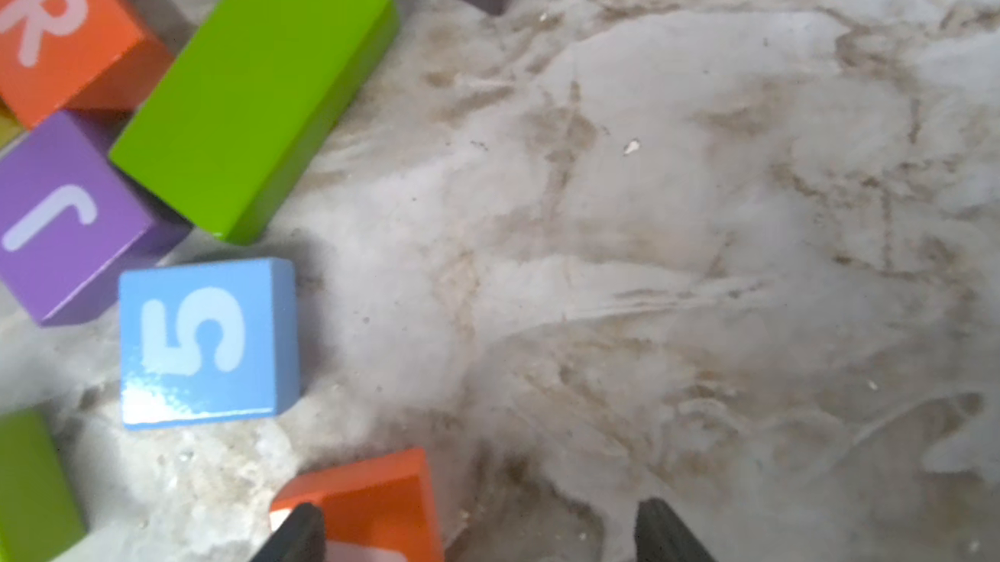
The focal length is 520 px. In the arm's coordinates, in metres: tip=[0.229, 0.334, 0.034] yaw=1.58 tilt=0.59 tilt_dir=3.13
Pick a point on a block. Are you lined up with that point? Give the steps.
Block: at (388, 543)
Spot straight below the gripper: (484, 494)
Gap right in the image ~ -0.019 m
Gap up in the image ~ -0.003 m
Image right, in the arm's axes = (cos(yaw), sin(yaw)) = (cos(1.58), sin(1.58)) = (-0.009, 1.000)
Image up, in the arm's axes = (-sin(yaw), cos(yaw)) = (-1.000, -0.009)
Move = gap right * image right + gap up * image up = -0.019 * (-0.009, 1.000) + (-0.003) * (-1.000, -0.009) = (0.003, -0.019) m
New position = tip + move = (0.229, 0.334) + (0.003, -0.019) = (0.232, 0.315) m
Length of the move = sqrt(0.003**2 + (-0.019)**2) = 0.019 m
Lined up (within 0.02 m)? 0.019 < 0.02, so yes
